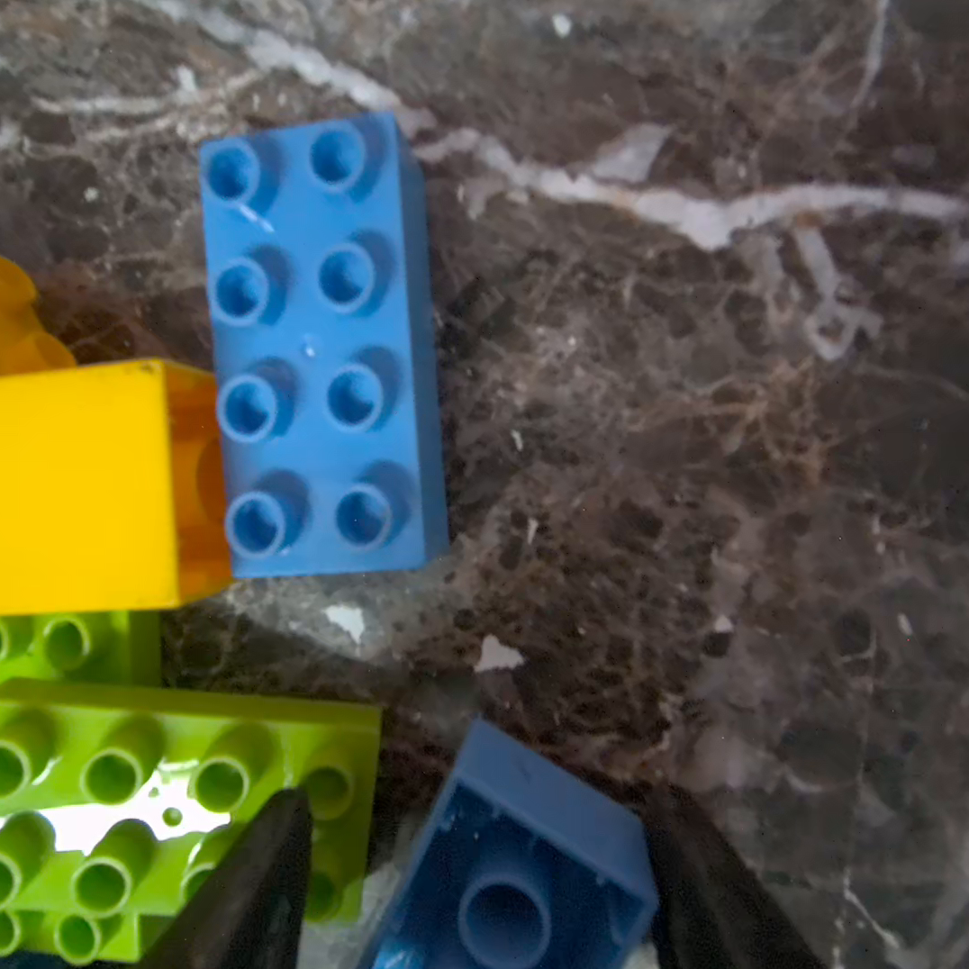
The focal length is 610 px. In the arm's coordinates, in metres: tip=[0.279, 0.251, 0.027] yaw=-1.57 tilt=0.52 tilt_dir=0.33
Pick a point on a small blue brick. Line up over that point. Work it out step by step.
Small blue brick: pixel (510, 887)
Spot straight below the gripper: (465, 820)
Offset right in the picture ~ 0.008 m
Offset up in the picture ~ -0.006 m
Picture right, in the arm's axes = (cos(yaw), sin(yaw)) = (cos(-1.57), sin(-1.57)) = (0.001, -1.000)
Picture up, in the arm's axes = (-sin(yaw), cos(yaw)) = (1.000, 0.001)
Move = offset right * picture right + offset up * picture up = 0.008 * (0.001, -1.000) + (-0.006) * (1.000, 0.001) = (-0.006, -0.008) m
Target = tip + move = (0.279, 0.251) + (-0.006, -0.008) = (0.273, 0.243) m
Distance to move = sqrt((-0.006)**2 + (-0.008)**2) = 0.010 m
Lined up already (within 0.02 m)? 0.010 < 0.02, so yes
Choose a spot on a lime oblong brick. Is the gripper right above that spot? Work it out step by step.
Lime oblong brick: pixel (167, 812)
Spot straight below the gripper: (465, 820)
Offset right in the picture ~ -0.048 m
Offset up in the picture ~ -0.001 m
Picture right, in the arm's axes = (cos(yaw), sin(yaw)) = (cos(-1.57), sin(-1.57)) = (0.001, -1.000)
Picture up, in the arm's axes = (-sin(yaw), cos(yaw)) = (1.000, 0.001)
Move = offset right * picture right + offset up * picture up = -0.048 * (0.001, -1.000) + (-0.001) * (1.000, 0.001) = (-0.001, 0.048) m
Target = tip + move = (0.279, 0.251) + (-0.001, 0.048) = (0.278, 0.299) m
Distance to move = sqrt((-0.001)**2 + 0.048**2) = 0.048 m
Lined up (within 0.02 m)? 0.048 >= 0.02, so no
